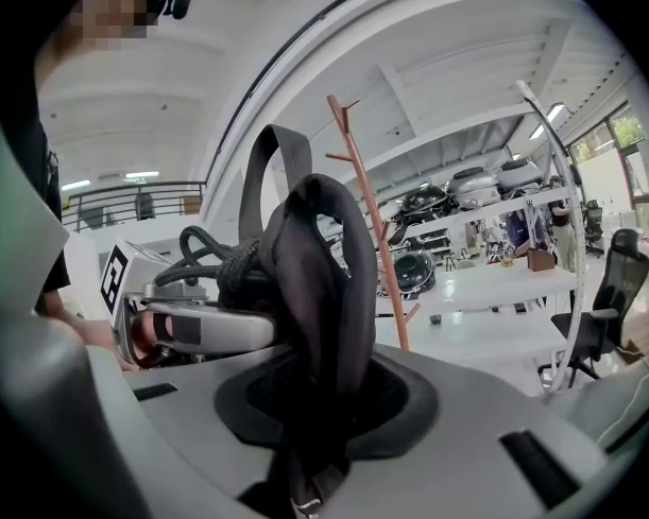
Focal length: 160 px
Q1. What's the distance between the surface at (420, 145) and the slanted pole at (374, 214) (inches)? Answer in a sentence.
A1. I get 22.9 inches.

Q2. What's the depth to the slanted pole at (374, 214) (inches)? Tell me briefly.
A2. 20.1 inches from the camera.

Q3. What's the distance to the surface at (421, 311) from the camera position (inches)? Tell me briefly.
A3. Estimated at 31.8 inches.

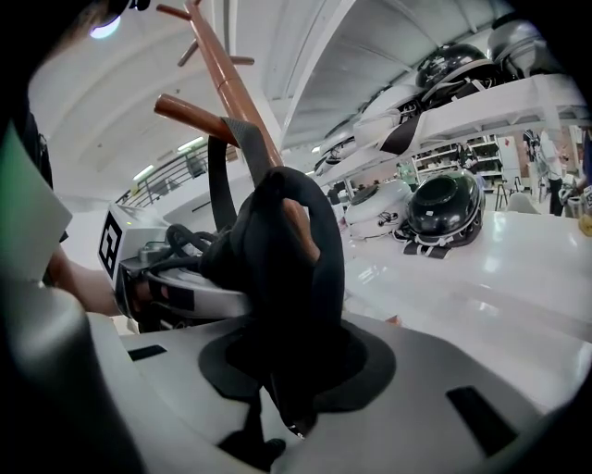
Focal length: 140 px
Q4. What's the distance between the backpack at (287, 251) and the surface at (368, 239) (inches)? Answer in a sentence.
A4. I get 31.3 inches.

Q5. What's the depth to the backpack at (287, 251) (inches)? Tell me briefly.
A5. 3.6 inches from the camera.

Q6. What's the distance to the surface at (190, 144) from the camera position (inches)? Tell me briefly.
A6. Estimated at 115.2 inches.

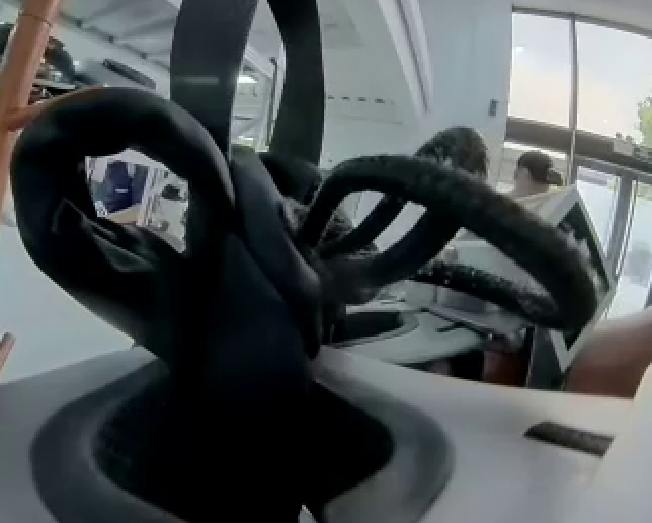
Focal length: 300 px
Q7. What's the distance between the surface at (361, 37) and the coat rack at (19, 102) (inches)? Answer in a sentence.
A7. I get 100.1 inches.

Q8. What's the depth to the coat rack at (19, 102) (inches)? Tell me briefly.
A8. 5.7 inches from the camera.

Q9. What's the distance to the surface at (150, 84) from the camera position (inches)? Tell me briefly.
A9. Estimated at 29.7 inches.

